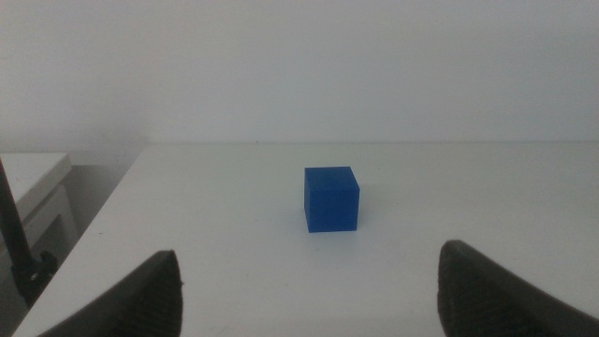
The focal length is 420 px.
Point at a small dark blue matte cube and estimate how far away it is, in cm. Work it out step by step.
Position in the image: (331, 188)
Edge pixels: (331, 168), (331, 230)
Size in the image = 230 − 168 = 62 px
True size ≈ 6.6 cm
Depth = focal length × true size / size in the image = 420 × 6.6 / 62 = 44.7 cm
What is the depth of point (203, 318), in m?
0.333
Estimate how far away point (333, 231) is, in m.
0.440
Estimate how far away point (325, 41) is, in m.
0.584
